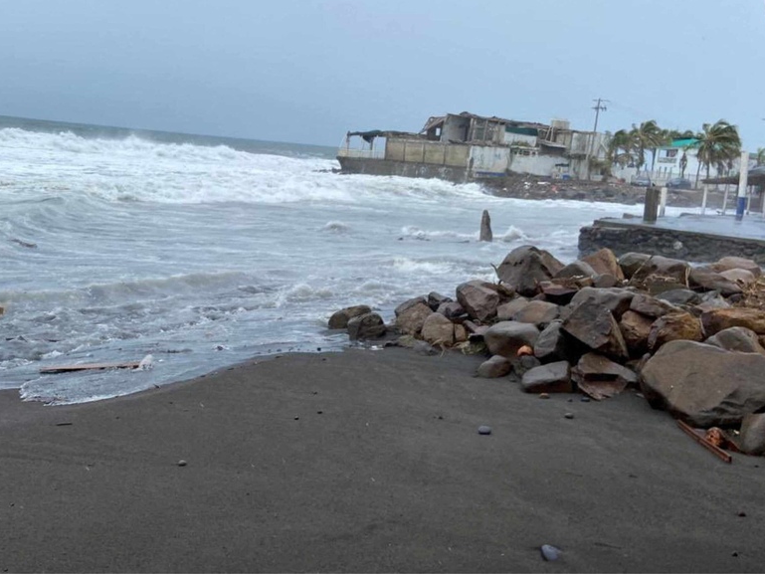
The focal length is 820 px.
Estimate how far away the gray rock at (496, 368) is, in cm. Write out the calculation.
Opposite edges: (476, 368), (512, 366)
True size ≈ 31.8 cm
Size in pixels = sqrt((512 - 476)^2 + (368 - 366)^2) = 36 px
Distance from the camera = focal length * true size / size in pixels = 820 * 31.8 / 36 = 724.3 cm
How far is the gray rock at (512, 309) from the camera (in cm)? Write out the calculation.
Opposite edges: (496, 317), (530, 300)
True size ≈ 42.1 cm
Size in pixels = sqrt((530 - 496)^2 + (317 - 300)^2) = 38 px
Distance from the camera = focal length * true size / size in pixels = 820 * 42.1 / 38 = 908.5 cm
